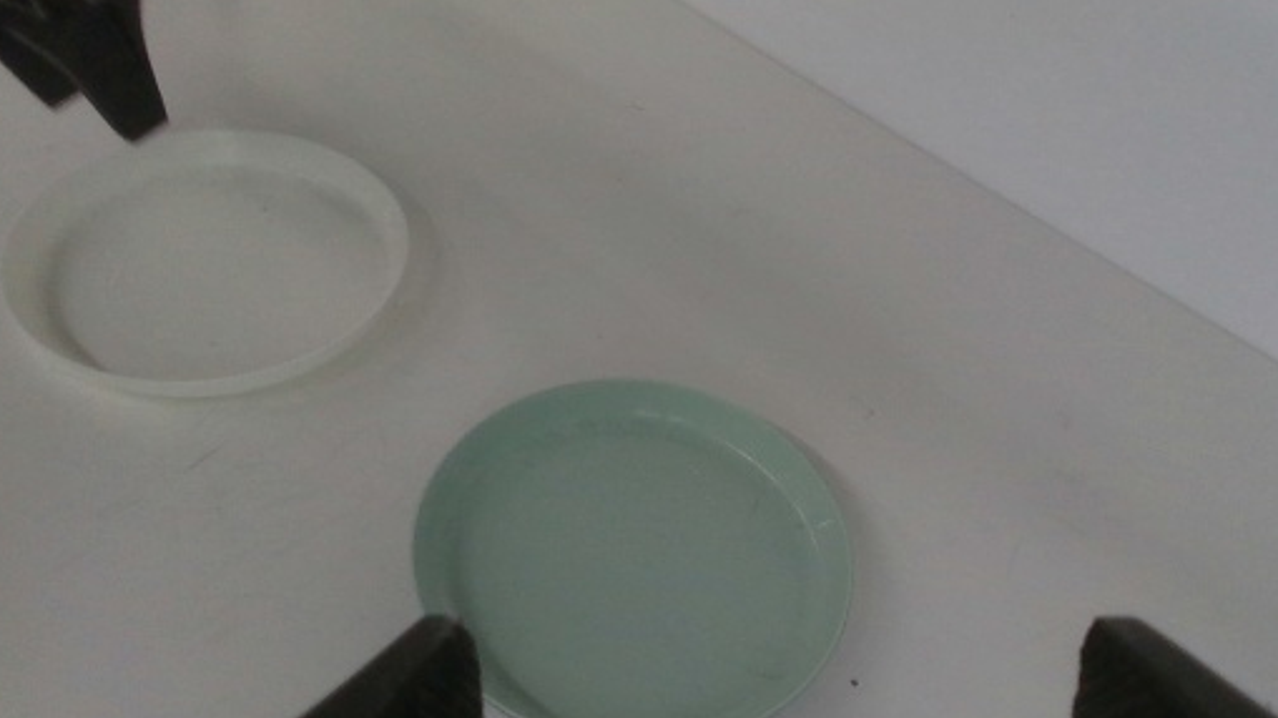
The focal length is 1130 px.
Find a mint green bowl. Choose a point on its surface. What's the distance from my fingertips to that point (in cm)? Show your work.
Where the fingertips would meet: at (789, 689), depth ≈ 11.9 cm
Mint green bowl: at (631, 561), depth ≈ 50.1 cm
Ahead = object depth − fingertip depth = 50.1 − 11.9 = 38.2 cm
Right of the fingertips ≈ -4.9 cm
Down from the fingertips ≈ 4.5 cm
Total distance = √(ahead² + right² + down²) = √(38.2² + (-4.9)² + 4.5²) = 38.8 cm
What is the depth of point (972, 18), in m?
0.666
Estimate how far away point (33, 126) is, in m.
0.645
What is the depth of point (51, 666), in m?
0.444
